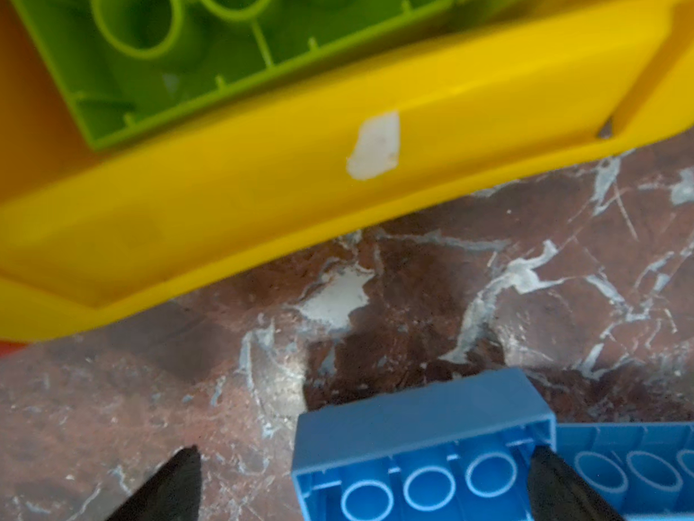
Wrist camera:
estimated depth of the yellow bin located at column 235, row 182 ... 5 cm
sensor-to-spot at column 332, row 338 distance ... 11 cm
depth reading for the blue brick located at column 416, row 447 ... 9 cm
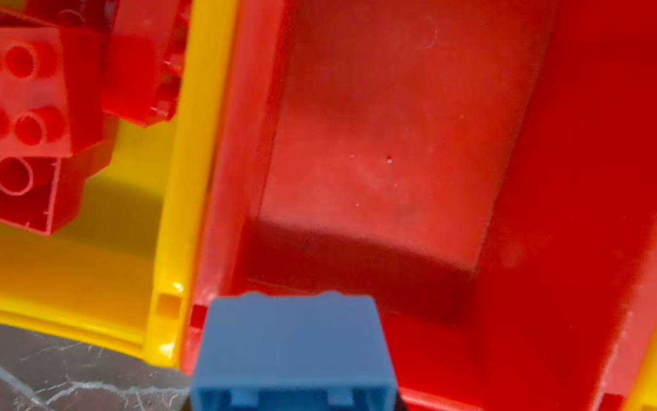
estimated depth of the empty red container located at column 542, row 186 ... 16 cm
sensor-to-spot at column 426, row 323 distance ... 20 cm
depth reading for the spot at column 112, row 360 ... 21 cm
